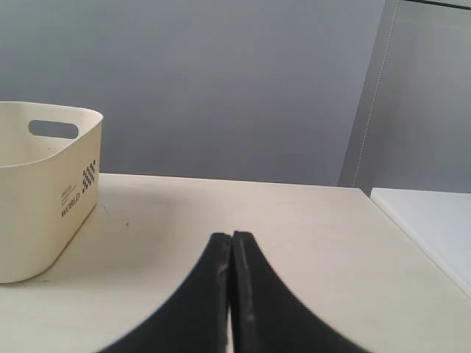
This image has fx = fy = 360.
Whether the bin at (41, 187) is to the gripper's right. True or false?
False.

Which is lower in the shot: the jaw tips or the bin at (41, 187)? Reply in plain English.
The jaw tips are lower in the shot.

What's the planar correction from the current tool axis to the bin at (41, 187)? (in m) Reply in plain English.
The in-plane displacement from the gripper axis to the bin at (41, 187) amounts to 0.193 m to the left and 0.084 m down.

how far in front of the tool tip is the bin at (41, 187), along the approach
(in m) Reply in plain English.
To be level with the bin at (41, 187), the gripper must still advance 0.241 m.

